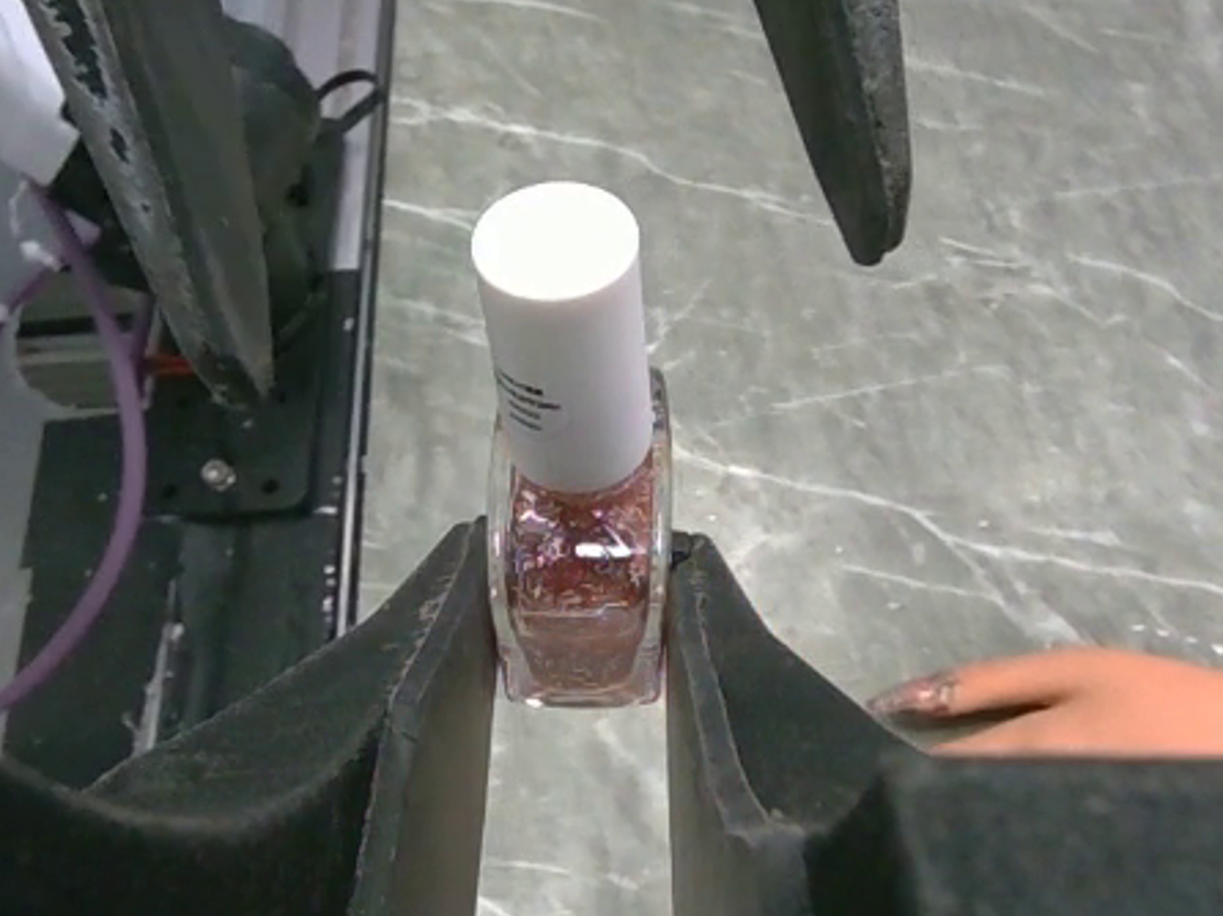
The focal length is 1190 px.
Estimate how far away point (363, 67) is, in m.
0.586
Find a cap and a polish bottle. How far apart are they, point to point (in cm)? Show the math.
Cap: at (555, 237), depth: about 10.9 cm
Polish bottle: at (579, 470), depth: about 12.3 cm
Gap across the image: about 2.2 cm
Depth gap = 12.3 - 10.9 = 1.4 cm
Total distance = sqrt(gap across the image^2 + depth gap^2) = sqrt(2.2^2 + 1.4^2) = 2.6 cm
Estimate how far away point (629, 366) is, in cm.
11.5
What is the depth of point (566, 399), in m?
0.114
